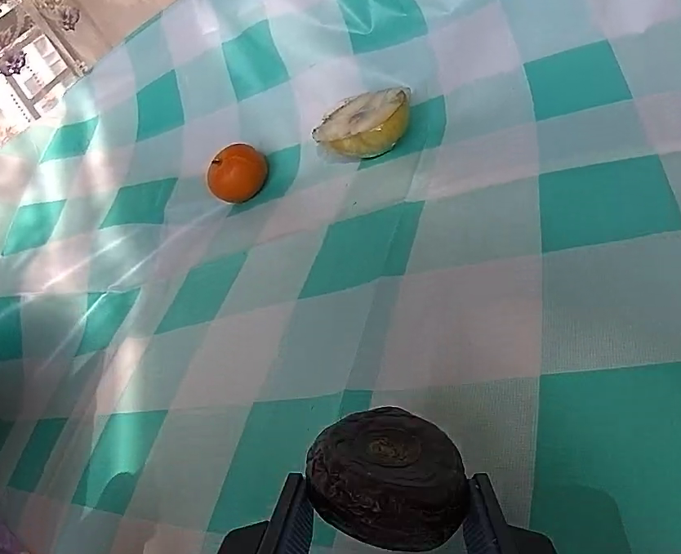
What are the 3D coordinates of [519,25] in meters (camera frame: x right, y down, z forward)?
(0.109, -0.168, 0.283)

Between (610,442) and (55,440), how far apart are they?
31.2 centimetres

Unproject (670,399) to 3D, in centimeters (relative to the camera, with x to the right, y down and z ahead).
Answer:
(8.8, 3.0, 11.1)

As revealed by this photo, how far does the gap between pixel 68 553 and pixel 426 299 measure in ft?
0.678

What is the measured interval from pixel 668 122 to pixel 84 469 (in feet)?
1.134

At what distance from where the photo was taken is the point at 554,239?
18.0cm

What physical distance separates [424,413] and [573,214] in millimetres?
102

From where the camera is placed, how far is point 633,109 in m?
0.218

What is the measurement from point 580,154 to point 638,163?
0.031m

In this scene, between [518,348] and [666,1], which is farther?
[666,1]

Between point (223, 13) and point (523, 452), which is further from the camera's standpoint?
point (223, 13)

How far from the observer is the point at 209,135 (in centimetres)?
41.4

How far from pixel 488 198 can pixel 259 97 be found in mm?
244

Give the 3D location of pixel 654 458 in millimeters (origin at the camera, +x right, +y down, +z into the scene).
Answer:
(79, 43, 102)

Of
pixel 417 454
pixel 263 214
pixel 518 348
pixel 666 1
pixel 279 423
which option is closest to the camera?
pixel 417 454

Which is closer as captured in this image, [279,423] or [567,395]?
[567,395]

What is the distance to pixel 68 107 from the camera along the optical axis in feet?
1.599

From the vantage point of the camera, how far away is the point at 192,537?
161 millimetres

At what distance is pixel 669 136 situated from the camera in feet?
0.625

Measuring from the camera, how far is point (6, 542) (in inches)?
7.49

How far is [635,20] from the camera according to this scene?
23.7cm

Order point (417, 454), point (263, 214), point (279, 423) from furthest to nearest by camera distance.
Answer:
point (263, 214) → point (279, 423) → point (417, 454)

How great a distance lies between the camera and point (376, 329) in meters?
0.192
